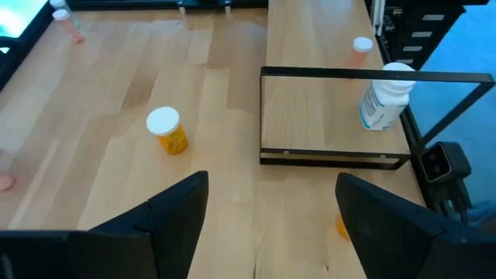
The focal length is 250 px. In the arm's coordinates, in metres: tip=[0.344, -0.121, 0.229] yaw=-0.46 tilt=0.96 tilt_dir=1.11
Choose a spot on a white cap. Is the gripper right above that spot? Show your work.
White cap: at (165, 127)
Spot straight below the gripper: (258, 270)
Gap right in the picture ≈ -0.124 m
Gap up in the picture ≈ 0.163 m
Picture right, in the arm's axes = (cos(yaw), sin(yaw)) = (cos(-0.46), sin(-0.46)) = (0.896, -0.444)
Picture up, in the arm's axes = (-sin(yaw), cos(yaw)) = (0.444, 0.896)
Move = gap right × picture right + gap up × picture up = -0.124 × (0.896, -0.444) + 0.163 × (0.444, 0.896) = (-0.039, 0.201) m
Target = tip + move = (0.344, -0.121) + (-0.039, 0.201) = (0.305, 0.080) m
Length of the move = √((-0.039)² + 0.201²) = 0.205 m
Lined up (within 0.02 m)? 0.205 ≥ 0.02, so no
